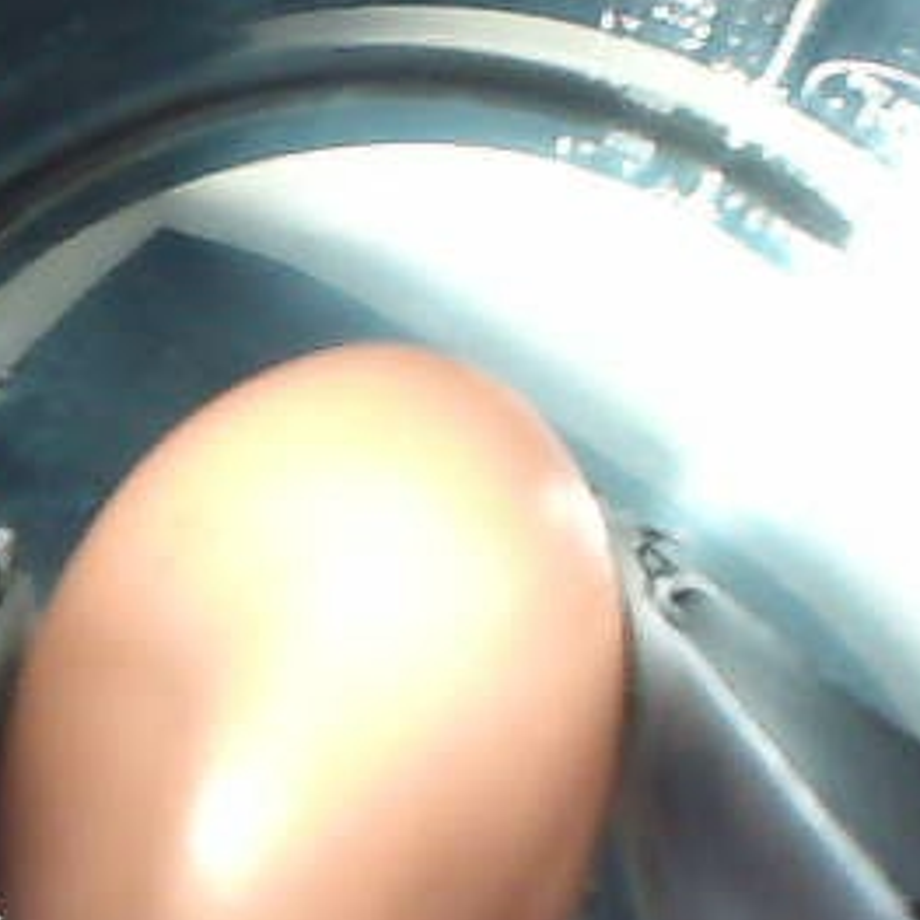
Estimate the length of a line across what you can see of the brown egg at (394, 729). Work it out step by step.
Physical span ≈ 4.2 cm
Edges: (8, 729), (620, 729)
Span in the image = 620 − 8 = 612 px
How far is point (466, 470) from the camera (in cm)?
10.9
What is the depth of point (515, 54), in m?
0.17
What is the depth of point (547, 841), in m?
0.10
